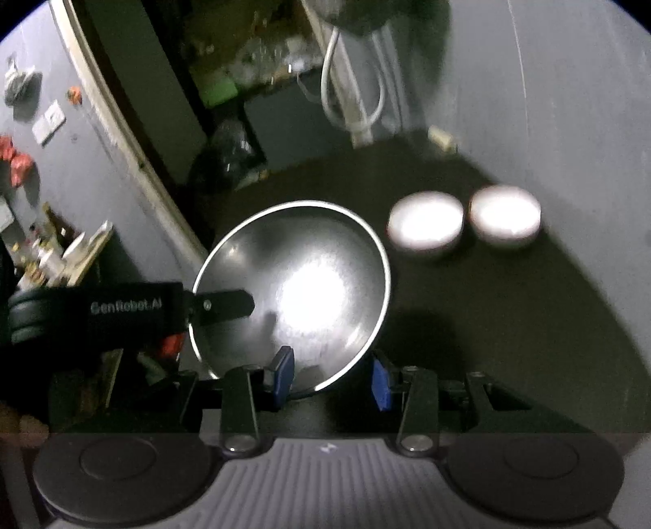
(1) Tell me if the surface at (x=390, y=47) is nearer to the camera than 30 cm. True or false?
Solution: false
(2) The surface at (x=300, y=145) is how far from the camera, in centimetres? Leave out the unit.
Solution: 118.2
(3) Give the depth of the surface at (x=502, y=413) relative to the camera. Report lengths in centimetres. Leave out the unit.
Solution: 6.2
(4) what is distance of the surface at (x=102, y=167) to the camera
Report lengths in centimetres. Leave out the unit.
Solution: 74.1
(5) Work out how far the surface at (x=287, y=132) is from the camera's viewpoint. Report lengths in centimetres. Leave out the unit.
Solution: 114.0
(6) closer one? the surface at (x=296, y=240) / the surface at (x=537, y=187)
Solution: surface at (x=296, y=240)
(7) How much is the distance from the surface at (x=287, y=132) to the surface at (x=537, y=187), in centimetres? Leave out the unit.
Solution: 107.9
